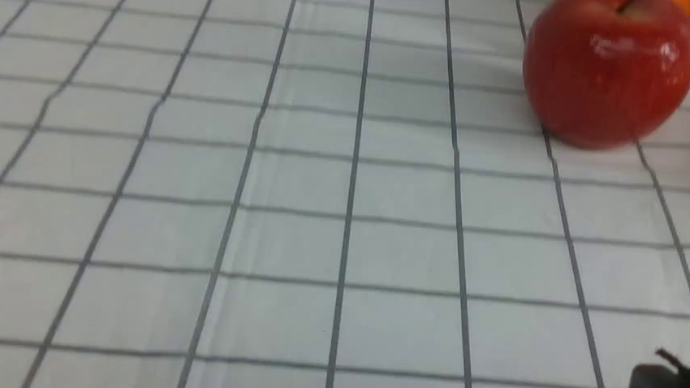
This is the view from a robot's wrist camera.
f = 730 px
Which is the far one, the spot at pixel (36, 58) or the spot at pixel (302, 350)?
Answer: The spot at pixel (36, 58)
camera to the spot at pixel (470, 16) distance pls
Answer: 46.7 centimeters
Please give distance of the spot at pixel (8, 372) from the spot at pixel (122, 342).
Answer: 3.4 centimeters
What's the front-to-back distance from the spot at pixel (122, 342) to the spot at pixel (368, 140), relative to the camera?
Answer: 10.3 centimeters
I'd like the distance from the camera to the spot at pixel (8, 372).
Answer: 23.3 centimeters
At what distance from the camera does the spot at pixel (203, 387) appear?
Answer: 23.2 centimeters
